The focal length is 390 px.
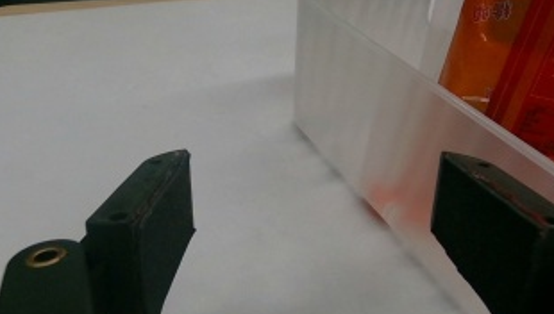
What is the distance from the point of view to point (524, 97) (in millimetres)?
198

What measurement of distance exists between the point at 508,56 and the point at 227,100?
0.180m

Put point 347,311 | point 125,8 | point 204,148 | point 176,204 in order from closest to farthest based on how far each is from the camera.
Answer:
point 176,204 < point 347,311 < point 204,148 < point 125,8

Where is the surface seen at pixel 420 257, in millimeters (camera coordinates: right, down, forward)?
(73, 51, 196)

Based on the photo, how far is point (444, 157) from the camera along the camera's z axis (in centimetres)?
10.5

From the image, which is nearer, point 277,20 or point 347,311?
point 347,311

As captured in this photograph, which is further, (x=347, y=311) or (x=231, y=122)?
(x=231, y=122)

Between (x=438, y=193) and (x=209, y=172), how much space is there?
0.495 ft

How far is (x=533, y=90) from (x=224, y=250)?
17.6 cm

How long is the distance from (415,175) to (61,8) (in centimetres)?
38.5

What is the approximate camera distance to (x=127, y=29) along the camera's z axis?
14.03 inches

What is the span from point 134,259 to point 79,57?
299mm

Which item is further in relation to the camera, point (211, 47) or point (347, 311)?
point (211, 47)

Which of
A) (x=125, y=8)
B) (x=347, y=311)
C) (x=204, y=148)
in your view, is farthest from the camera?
(x=125, y=8)

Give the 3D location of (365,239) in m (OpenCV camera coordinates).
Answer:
(0.047, 0.044, 0.208)

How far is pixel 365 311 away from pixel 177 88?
0.674ft

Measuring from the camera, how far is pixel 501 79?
0.200 m

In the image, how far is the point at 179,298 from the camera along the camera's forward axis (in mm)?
175

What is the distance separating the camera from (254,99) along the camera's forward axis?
29.3cm

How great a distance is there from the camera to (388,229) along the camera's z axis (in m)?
0.214

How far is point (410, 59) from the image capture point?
0.303 meters

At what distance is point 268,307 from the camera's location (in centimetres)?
17.6

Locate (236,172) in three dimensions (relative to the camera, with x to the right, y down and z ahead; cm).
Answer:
(-2.4, 0.9, 23.6)
